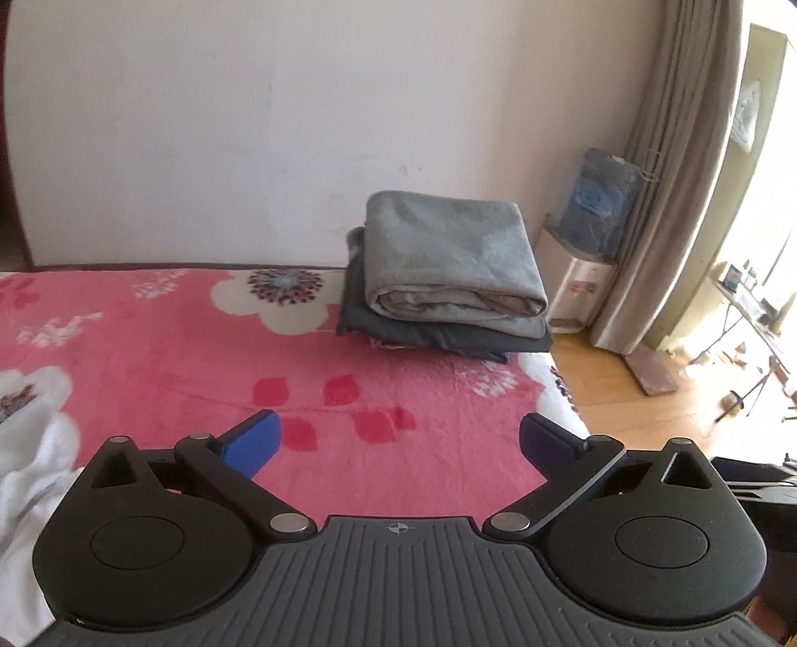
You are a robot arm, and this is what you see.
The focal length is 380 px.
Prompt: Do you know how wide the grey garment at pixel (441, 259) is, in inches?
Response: That'd be about 7.1 inches.

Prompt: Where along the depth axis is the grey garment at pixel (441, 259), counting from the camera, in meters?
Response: Roughly 0.354 meters.

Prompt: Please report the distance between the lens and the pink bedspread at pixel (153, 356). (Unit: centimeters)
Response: Somewhere near 32.3 centimeters.

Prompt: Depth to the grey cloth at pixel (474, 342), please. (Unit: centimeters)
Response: It's roughly 36.9 centimeters from the lens.

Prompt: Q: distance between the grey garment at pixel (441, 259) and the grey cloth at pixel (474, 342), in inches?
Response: About 3.5 inches.

